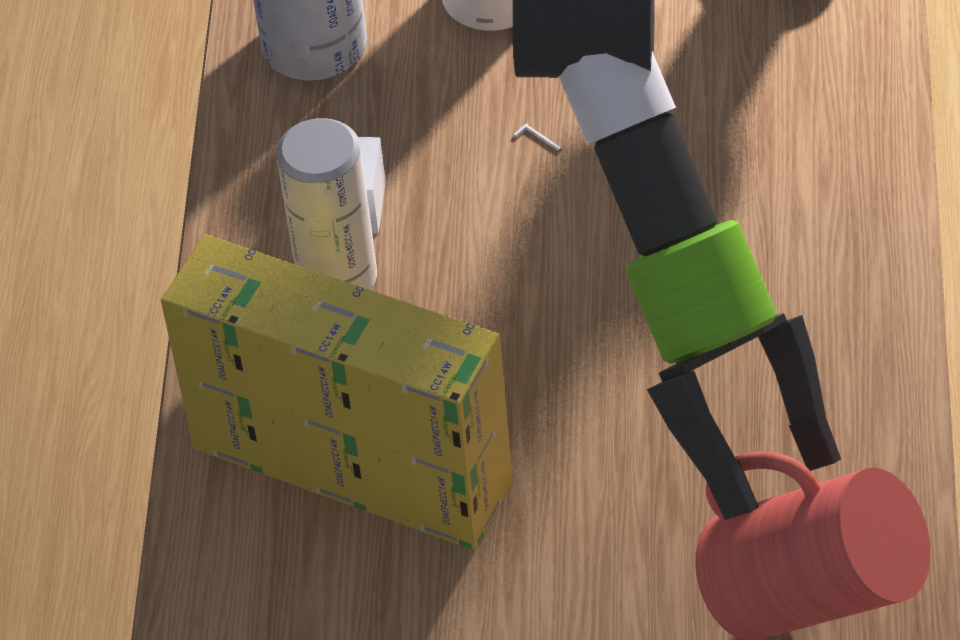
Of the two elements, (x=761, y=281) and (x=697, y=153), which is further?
(x=697, y=153)

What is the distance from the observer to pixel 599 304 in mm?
2084

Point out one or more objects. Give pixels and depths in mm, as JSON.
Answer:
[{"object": "can", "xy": [327, 201], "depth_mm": 2006}, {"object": "box", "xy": [341, 390], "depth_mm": 1897}]

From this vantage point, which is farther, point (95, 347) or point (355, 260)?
point (95, 347)

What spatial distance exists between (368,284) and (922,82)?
41.1cm

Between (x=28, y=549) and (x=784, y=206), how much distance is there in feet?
3.058

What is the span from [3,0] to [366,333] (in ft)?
4.629

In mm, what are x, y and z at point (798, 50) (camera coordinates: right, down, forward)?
(220, -186, 2210)

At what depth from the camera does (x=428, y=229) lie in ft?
6.992

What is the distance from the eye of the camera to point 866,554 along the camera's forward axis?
1.816 metres

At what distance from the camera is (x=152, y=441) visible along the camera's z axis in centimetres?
285.2

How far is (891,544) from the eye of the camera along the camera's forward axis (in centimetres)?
183.4

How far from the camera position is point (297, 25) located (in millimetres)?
2169

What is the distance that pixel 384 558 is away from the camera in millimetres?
1973

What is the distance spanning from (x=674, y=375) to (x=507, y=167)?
14.50 inches

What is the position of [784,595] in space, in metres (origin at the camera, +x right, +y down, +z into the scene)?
(0.175, 0.159, 1.845)

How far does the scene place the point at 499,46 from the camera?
2228 millimetres

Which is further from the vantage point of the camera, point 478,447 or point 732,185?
point 732,185
